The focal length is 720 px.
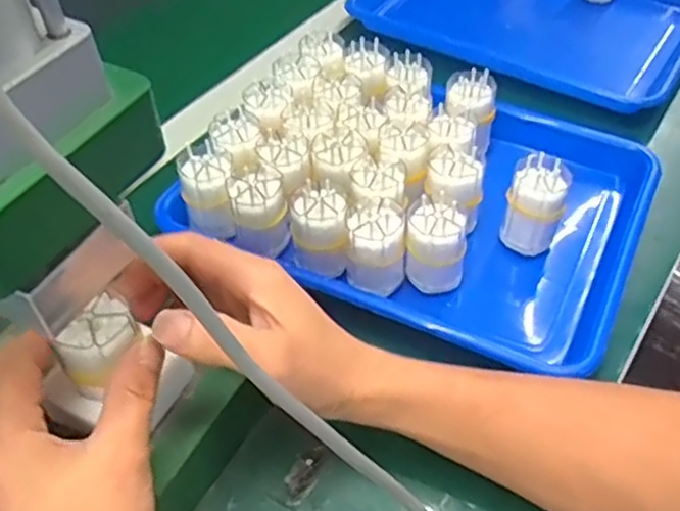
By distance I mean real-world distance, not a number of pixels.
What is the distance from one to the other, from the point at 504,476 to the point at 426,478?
0.156ft

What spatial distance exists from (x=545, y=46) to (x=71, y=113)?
1.895 ft

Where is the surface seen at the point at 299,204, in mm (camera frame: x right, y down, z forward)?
(-27, -34, 479)

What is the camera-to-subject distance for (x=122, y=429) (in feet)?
1.09

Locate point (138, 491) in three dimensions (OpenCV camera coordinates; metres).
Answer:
(-0.089, 0.104, 0.324)

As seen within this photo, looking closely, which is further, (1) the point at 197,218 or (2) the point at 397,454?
(1) the point at 197,218

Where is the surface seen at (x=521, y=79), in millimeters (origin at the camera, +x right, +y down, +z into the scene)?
(172, -167, 672)

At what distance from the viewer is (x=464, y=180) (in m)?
0.49

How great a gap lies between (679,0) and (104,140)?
698 mm

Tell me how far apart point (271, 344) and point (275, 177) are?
0.17 m

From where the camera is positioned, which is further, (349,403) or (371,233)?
(371,233)

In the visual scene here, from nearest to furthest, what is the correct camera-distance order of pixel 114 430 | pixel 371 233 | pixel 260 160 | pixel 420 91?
pixel 114 430
pixel 371 233
pixel 260 160
pixel 420 91

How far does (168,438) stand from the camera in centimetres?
38.7

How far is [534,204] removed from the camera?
0.48 m

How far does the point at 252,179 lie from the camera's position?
1.631ft

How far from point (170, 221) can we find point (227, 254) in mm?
155

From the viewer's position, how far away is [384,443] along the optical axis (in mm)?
408

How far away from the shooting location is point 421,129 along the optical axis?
528mm

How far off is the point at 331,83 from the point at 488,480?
32.8cm

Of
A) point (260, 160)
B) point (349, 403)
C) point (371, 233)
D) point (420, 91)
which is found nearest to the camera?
point (349, 403)

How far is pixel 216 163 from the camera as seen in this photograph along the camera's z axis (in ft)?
1.68

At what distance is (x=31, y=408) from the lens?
33.2 cm

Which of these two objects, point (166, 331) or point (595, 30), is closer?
point (166, 331)
